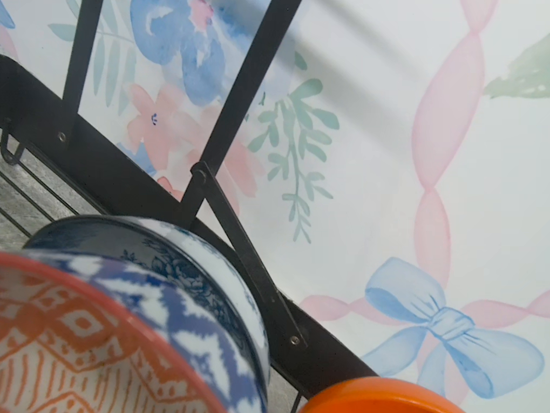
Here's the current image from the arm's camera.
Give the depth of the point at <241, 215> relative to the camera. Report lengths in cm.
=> The camera is 33.3 cm from the point at <241, 215>.
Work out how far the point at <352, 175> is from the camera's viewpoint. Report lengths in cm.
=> I'd estimate 29.0 cm.
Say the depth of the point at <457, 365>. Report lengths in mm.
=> Around 297 mm.
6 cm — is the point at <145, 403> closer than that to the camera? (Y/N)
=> N
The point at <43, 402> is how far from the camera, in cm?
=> Looks like 11.7 cm.
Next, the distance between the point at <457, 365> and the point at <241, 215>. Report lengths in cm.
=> Approximately 22.2 cm.
